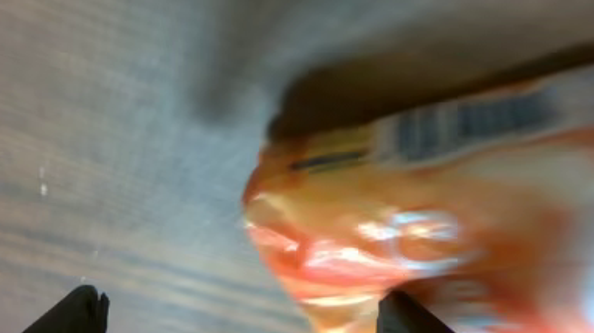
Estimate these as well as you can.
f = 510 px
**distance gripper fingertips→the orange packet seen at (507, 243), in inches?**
My estimate: 1.8 inches.

